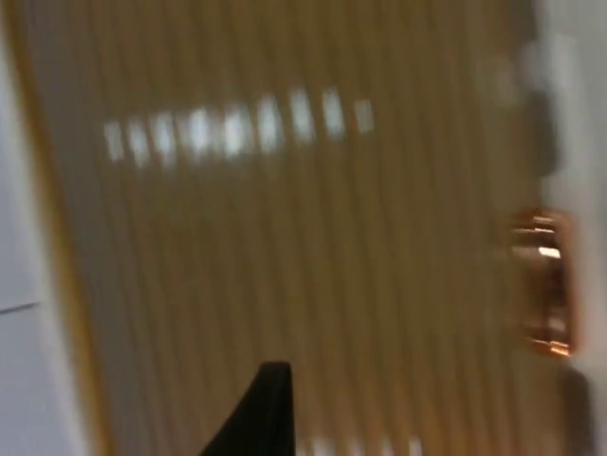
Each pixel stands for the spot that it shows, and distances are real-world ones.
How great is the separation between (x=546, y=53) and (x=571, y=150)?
0.167ft

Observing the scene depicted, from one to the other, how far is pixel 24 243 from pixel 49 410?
0.141 meters

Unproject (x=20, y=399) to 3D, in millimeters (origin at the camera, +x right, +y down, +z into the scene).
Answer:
(-232, 130, 476)

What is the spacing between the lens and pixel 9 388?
470 millimetres

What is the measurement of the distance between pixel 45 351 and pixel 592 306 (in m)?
0.410

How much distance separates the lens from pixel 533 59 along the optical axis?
0.997 ft

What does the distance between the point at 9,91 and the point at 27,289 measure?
21.3cm

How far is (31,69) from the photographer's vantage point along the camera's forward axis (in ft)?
1.017

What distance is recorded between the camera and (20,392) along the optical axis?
476mm

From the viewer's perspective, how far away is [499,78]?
317mm

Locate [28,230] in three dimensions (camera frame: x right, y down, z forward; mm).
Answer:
(-223, -7, 471)

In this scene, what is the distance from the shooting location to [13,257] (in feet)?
1.526

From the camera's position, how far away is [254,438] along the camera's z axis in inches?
3.43

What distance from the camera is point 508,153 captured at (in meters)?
0.322

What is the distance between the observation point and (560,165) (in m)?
0.306

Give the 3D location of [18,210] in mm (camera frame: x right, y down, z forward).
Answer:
(-229, -22, 466)
